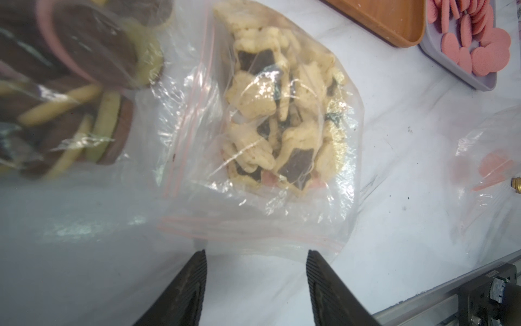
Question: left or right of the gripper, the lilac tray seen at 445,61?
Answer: right

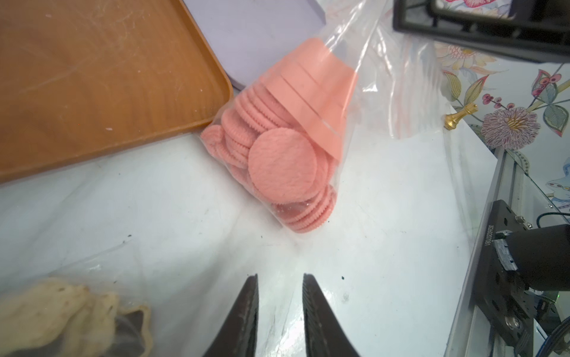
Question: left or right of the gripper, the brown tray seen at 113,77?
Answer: left

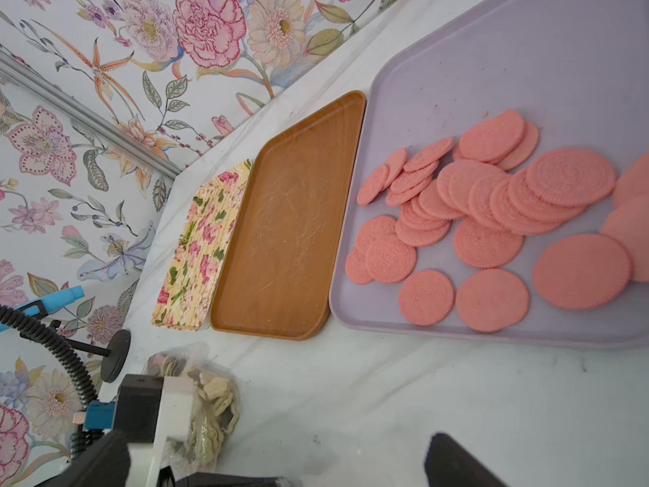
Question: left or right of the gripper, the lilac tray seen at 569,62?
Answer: right

